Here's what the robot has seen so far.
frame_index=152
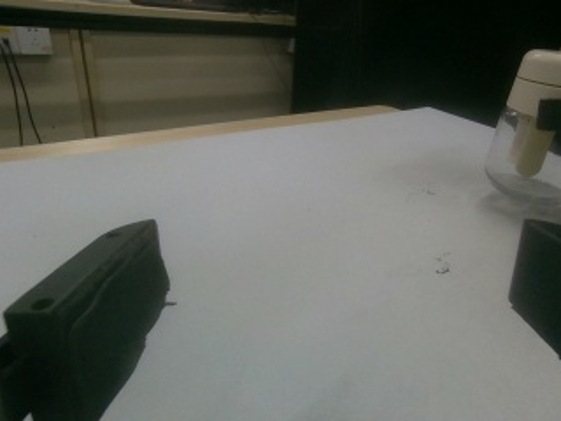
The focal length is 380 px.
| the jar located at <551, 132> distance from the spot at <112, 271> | 13.2 inches |
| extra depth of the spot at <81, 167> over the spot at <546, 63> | 2.8 inches |
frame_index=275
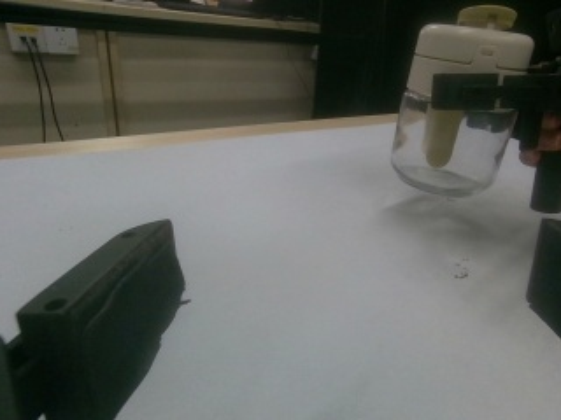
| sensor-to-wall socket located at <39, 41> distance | 46.8 inches |
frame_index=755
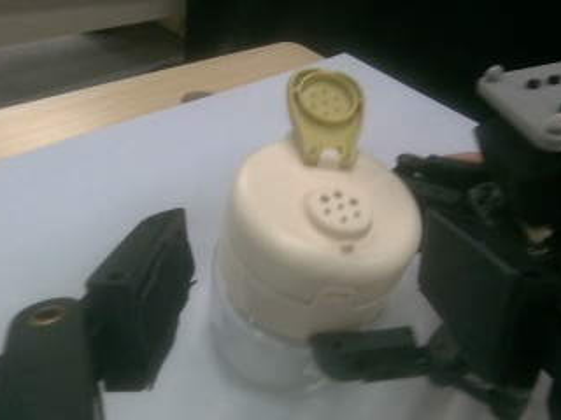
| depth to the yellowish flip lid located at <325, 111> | 6.5 inches |
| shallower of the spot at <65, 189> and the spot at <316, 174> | the spot at <316, 174> |
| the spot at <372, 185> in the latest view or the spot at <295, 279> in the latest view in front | the spot at <295, 279> in the latest view |
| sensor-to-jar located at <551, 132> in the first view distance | 11.4 inches |
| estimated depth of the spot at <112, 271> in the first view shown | 3.0 inches |
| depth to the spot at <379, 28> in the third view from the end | 45.4 inches |
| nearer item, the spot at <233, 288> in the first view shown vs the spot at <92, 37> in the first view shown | the spot at <233, 288> in the first view shown |
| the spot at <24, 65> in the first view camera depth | 47.2 inches |
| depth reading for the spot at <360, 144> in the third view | 15.5 inches |
